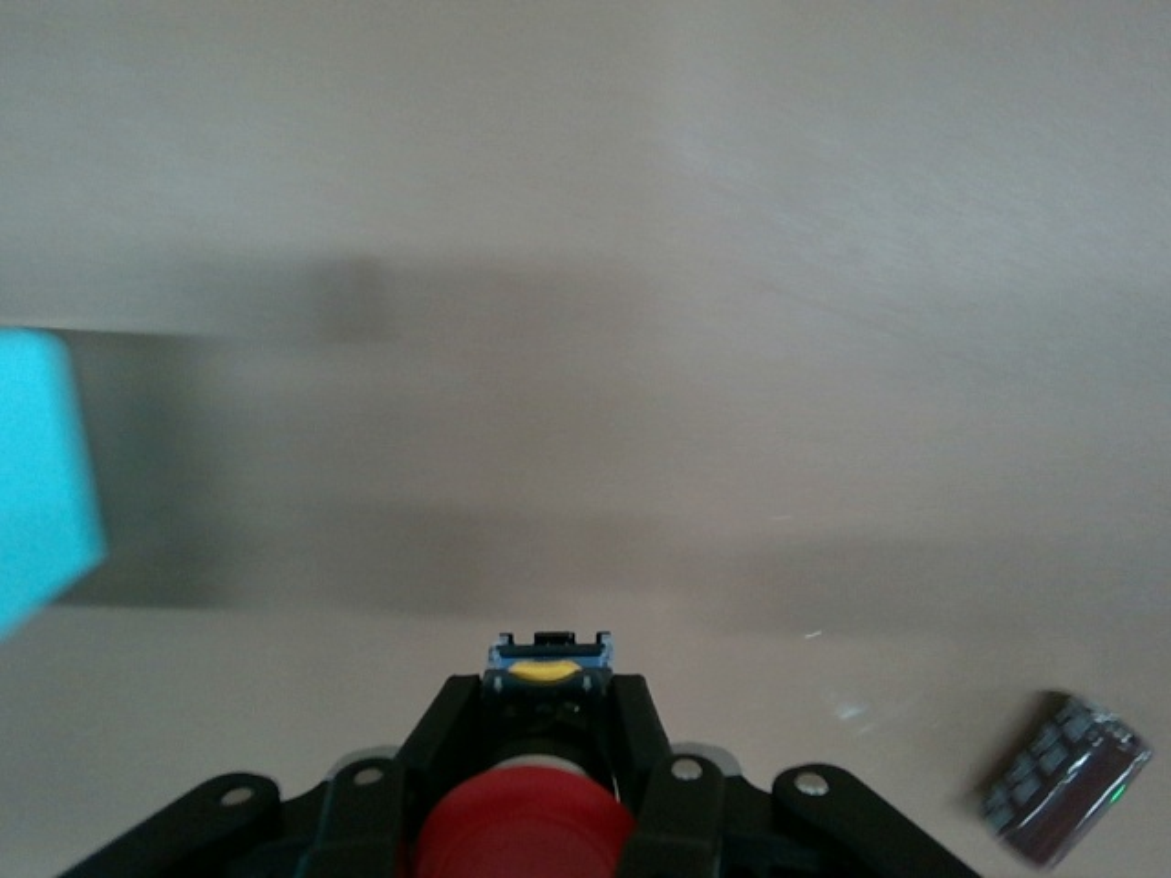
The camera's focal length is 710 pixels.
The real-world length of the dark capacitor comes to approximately 0.064 metres.
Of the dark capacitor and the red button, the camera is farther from the dark capacitor.
